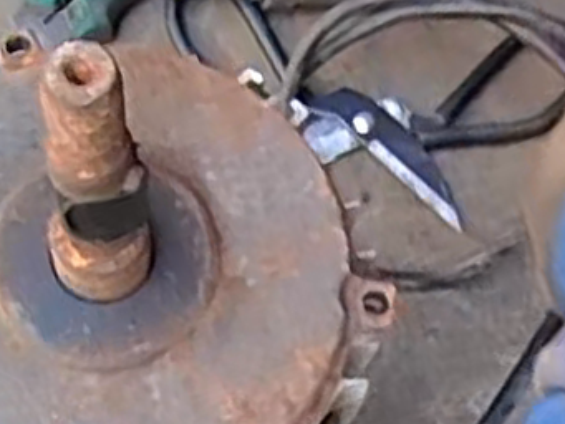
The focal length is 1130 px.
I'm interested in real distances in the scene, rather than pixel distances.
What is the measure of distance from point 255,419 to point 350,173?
287 millimetres

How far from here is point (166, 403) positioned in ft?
0.906

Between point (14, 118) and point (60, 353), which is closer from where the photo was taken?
point (60, 353)

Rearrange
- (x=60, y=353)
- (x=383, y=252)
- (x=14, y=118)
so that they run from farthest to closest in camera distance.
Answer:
(x=383, y=252), (x=14, y=118), (x=60, y=353)

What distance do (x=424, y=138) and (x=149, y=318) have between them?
0.301 metres

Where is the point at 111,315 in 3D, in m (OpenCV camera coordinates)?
(-0.043, 0.026, 0.281)

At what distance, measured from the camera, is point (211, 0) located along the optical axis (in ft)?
1.873

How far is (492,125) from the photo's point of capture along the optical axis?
0.565 metres

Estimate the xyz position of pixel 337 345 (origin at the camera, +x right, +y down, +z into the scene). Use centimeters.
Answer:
(1.4, 3.4, 28.9)

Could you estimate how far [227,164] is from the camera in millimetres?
308

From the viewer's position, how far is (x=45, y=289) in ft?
0.926

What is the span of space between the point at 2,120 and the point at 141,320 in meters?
0.071

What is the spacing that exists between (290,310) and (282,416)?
1.10 inches

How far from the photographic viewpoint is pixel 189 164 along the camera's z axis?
0.307 meters

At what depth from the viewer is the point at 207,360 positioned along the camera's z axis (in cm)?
28.3

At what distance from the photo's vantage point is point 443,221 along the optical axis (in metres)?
0.545

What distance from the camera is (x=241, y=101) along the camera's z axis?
315mm

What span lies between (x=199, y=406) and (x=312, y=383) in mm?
29

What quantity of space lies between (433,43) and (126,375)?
1.151 ft

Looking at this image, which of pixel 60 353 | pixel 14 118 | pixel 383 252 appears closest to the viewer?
pixel 60 353

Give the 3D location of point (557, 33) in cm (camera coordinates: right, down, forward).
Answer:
(12.2, -7.9, 51.8)

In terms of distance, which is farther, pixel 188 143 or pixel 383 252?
pixel 383 252
